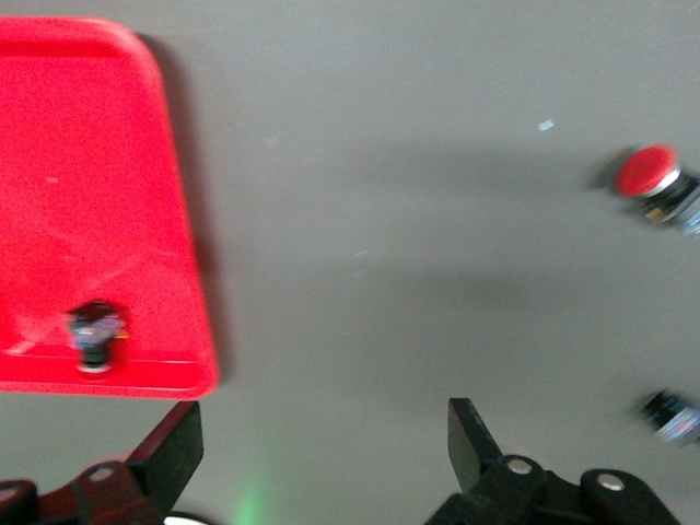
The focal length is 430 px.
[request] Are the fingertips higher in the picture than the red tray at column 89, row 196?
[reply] No.
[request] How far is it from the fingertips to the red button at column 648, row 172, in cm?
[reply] 28.9 centimetres.
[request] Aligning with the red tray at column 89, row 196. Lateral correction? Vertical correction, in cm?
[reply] Left: 21.5 centimetres / up: 10.5 centimetres.
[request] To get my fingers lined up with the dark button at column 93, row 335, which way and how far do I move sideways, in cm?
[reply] Left: 22.8 centimetres.
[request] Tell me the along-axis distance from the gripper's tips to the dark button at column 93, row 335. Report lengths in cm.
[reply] 21.9 centimetres.
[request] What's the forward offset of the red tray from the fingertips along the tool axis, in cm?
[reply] 20.4 centimetres.
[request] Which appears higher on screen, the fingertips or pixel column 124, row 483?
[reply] The fingertips.
